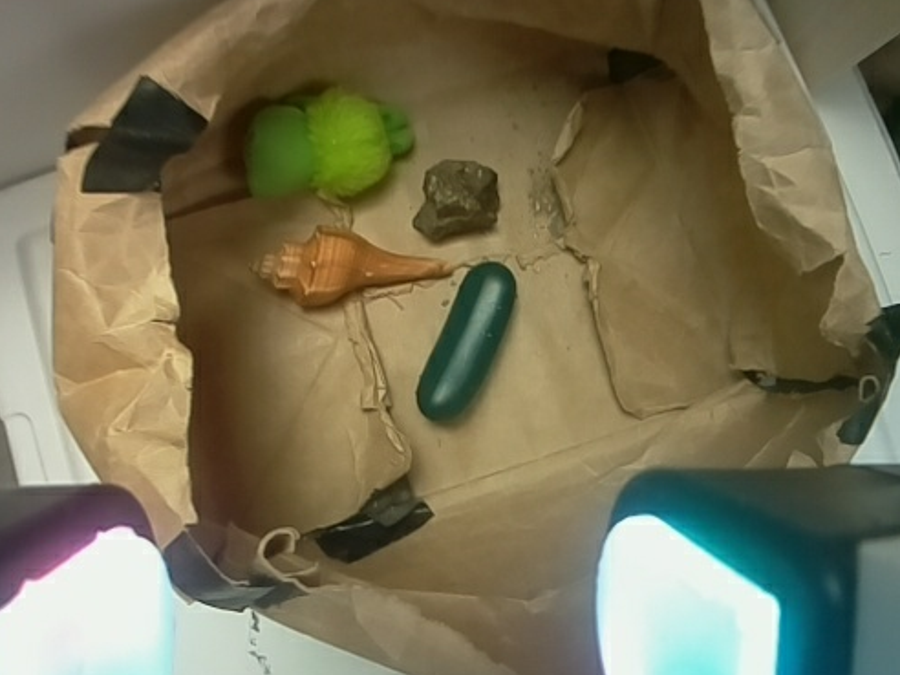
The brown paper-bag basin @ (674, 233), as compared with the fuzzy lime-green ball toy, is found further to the right in the image.
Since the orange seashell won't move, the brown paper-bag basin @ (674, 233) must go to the left in the image to meet it.
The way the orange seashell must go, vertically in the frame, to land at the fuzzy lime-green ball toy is up.
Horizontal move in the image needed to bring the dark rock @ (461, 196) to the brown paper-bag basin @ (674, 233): right.
